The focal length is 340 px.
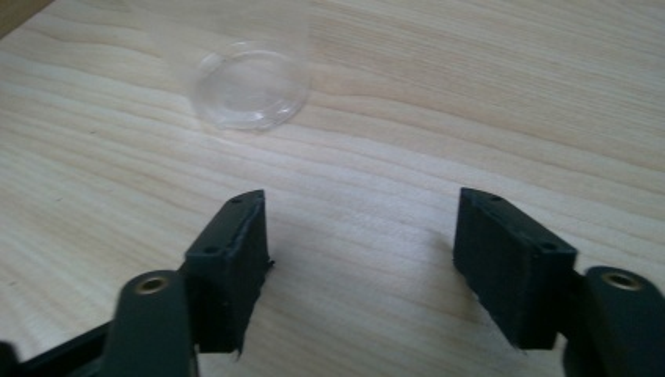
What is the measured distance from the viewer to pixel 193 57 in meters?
0.142

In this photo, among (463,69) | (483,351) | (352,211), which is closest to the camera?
(483,351)

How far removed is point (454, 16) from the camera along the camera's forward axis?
16.8 cm

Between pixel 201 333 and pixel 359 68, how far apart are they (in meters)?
0.124

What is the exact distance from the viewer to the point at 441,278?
4.12 inches

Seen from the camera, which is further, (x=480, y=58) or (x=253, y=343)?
(x=480, y=58)

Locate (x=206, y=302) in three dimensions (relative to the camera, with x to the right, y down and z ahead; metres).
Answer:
(-0.023, 0.021, 0.063)

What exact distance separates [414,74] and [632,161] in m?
0.088

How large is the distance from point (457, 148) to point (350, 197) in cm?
4.6

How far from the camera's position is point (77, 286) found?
0.341 feet

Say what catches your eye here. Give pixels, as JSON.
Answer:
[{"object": "clear plastic cup", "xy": [251, 88]}]

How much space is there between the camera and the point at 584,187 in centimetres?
12.0

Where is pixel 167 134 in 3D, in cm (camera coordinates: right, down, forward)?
(-6.4, -2.2, 13.3)

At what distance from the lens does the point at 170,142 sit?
0.429 ft

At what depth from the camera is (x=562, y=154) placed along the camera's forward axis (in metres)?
0.127

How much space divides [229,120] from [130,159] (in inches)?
1.55

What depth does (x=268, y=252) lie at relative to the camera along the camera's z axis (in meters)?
0.109

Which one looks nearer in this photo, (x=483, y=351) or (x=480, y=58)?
(x=483, y=351)
